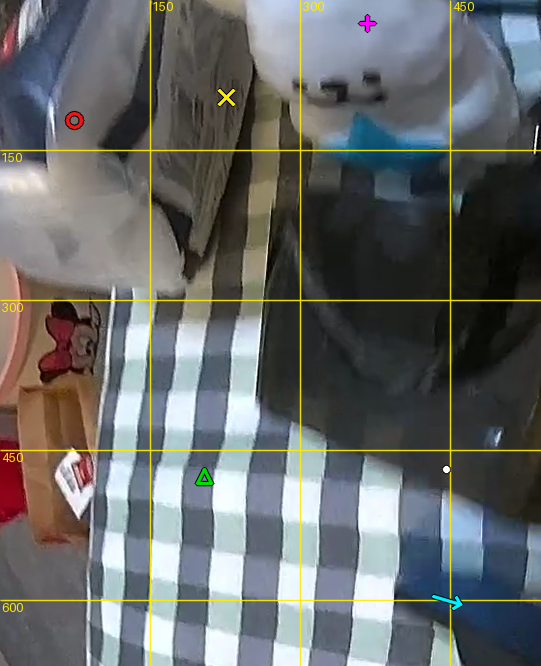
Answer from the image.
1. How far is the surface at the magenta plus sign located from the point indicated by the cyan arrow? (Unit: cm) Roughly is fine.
Approx. 10 centimetres
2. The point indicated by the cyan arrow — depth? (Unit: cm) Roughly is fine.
Approx. 9 centimetres
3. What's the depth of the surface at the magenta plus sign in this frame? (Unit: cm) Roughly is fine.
Approx. 10 centimetres
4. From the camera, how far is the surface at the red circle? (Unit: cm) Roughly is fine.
Approx. 9 centimetres
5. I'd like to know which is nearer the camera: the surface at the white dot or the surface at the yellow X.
The surface at the white dot
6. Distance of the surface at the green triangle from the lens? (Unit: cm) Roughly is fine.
Approx. 15 centimetres
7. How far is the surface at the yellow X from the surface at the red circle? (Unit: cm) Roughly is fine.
Approx. 6 centimetres
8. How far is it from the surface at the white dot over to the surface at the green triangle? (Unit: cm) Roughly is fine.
Approx. 7 centimetres
